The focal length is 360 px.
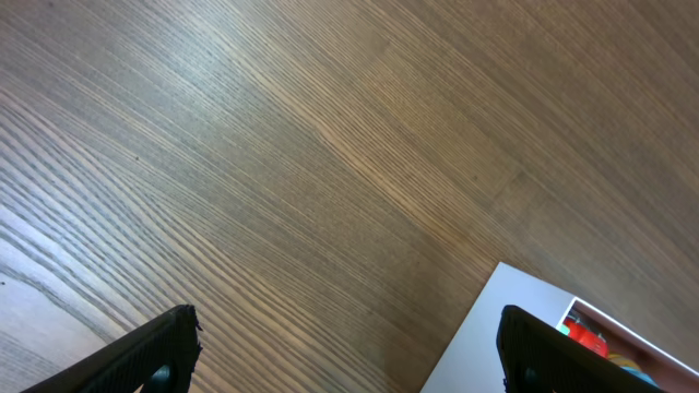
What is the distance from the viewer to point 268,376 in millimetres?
302

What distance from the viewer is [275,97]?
0.29 meters

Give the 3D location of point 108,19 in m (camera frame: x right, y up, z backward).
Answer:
(-0.182, 0.134, -0.264)

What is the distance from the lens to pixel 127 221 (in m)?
0.28

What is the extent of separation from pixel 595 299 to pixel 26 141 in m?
0.51

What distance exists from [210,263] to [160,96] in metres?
0.14

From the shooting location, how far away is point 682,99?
344 millimetres

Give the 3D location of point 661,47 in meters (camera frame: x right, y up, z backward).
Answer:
(0.298, 0.144, -0.337)

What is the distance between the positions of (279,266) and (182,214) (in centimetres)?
8.8

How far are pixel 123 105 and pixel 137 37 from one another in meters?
0.05

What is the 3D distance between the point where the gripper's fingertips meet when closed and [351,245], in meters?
0.21

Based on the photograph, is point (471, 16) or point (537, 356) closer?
point (537, 356)

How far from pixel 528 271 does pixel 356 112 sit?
0.22m

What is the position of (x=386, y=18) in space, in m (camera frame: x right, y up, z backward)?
(0.030, 0.150, -0.296)

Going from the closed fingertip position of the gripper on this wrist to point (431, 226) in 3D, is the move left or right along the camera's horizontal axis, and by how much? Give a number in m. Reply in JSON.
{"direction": "right", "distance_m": 0.073}

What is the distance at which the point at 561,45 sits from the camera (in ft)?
1.05

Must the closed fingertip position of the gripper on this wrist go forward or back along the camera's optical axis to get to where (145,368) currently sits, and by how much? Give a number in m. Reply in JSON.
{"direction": "back", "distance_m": 0.023}

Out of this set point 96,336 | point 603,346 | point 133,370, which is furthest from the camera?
point 603,346

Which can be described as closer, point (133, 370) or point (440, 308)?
point (133, 370)

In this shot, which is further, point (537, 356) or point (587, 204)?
point (587, 204)

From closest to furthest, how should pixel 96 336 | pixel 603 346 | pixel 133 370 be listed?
1. pixel 133 370
2. pixel 96 336
3. pixel 603 346

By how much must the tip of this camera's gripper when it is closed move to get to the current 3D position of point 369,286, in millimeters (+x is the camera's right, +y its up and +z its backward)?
(18, -44, -214)

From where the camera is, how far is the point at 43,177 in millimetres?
265

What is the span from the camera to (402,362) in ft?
1.05

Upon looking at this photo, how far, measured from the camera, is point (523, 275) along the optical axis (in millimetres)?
291

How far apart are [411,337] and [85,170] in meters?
0.30

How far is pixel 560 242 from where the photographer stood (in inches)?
13.20
